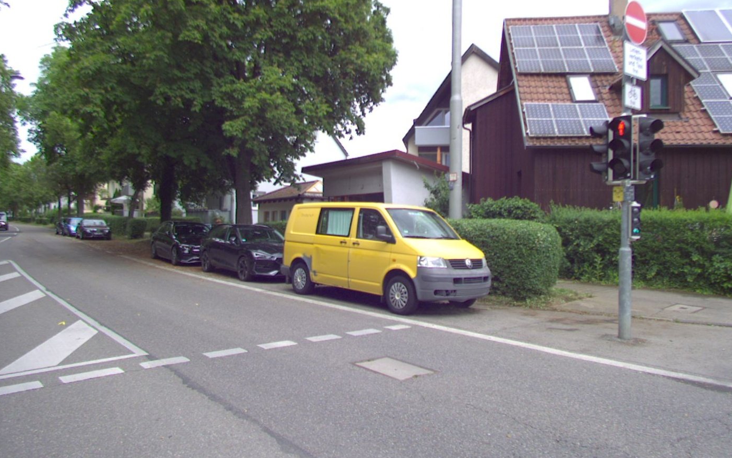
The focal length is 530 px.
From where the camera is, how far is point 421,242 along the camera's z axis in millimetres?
8893

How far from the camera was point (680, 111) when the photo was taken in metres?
15.8

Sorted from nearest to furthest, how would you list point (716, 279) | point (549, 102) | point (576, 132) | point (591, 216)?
point (716, 279)
point (591, 216)
point (576, 132)
point (549, 102)

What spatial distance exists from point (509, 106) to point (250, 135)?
379 inches

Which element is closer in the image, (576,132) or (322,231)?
(322,231)

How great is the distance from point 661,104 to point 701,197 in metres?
3.01

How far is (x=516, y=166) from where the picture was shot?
19.3 meters

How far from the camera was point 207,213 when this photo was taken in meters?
38.9

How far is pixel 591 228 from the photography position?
13.8m

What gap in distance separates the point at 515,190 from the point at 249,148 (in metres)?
9.63

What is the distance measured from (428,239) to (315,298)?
9.26ft

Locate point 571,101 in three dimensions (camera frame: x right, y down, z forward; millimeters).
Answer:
(6366, -3814, 16240)

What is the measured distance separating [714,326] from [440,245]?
4526mm

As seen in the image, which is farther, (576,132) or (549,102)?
(549,102)

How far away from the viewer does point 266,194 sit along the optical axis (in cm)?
3632

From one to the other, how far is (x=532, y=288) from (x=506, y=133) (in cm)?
1041

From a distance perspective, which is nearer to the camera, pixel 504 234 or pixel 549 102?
pixel 504 234

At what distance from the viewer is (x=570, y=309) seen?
10032 mm

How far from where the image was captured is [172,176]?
96.0ft

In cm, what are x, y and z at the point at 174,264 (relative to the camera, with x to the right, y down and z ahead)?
(-628, 112, 1718)

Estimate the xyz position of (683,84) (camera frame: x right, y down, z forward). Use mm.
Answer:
(9480, -4190, 15702)

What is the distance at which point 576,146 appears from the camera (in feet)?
49.8

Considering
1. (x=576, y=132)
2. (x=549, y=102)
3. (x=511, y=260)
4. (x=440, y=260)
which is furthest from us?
(x=549, y=102)
